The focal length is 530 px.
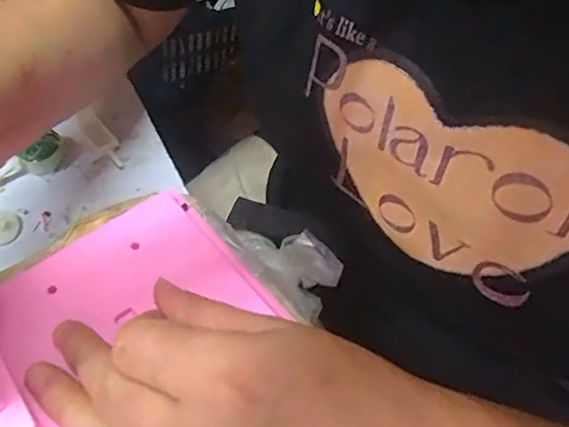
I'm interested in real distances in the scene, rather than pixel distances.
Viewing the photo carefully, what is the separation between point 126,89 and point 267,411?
0.293m

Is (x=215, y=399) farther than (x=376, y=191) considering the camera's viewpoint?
No

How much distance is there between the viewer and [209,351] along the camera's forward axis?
0.604 feet

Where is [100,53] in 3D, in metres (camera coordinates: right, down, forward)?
(-0.109, -0.094, 0.290)

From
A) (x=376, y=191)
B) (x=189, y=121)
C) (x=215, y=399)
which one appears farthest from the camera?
(x=189, y=121)

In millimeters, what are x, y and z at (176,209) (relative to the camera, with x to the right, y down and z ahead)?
(-61, -3, 293)

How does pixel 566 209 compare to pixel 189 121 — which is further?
pixel 189 121

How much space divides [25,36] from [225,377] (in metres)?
0.197

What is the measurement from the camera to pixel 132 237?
0.271 m

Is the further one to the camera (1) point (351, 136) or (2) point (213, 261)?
(2) point (213, 261)

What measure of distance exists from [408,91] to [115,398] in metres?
0.150

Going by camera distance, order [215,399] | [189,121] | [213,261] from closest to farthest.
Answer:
1. [215,399]
2. [213,261]
3. [189,121]

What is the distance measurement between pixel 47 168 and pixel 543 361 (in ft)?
1.088

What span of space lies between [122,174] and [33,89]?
121 mm

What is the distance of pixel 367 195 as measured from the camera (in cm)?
24.7

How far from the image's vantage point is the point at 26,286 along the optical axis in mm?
249

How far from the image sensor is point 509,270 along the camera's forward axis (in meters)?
0.216

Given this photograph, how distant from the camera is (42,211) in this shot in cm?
33.3

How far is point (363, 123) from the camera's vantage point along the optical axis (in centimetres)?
21.9

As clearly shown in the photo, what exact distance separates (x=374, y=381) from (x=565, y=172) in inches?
3.68

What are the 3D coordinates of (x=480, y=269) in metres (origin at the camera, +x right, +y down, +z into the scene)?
(0.073, 0.019, 0.224)

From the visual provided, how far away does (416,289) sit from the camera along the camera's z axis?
0.377 meters

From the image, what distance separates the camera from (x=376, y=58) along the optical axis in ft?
0.656
